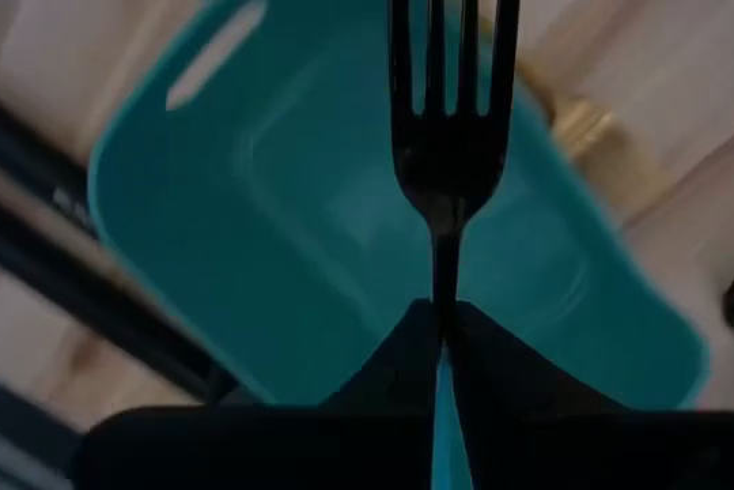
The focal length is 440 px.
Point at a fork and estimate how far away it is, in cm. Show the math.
Pixel: (449, 144)
Edges: (394, 167), (503, 167)
Span in pixels = 503 - 394 = 109 px
Physical span: about 2.4 cm
Depth = focal length * physical span / span in pixels = 440 * 2.4 / 109 = 9.7 cm
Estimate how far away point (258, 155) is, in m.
0.209
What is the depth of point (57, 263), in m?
0.232
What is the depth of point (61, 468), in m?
0.317
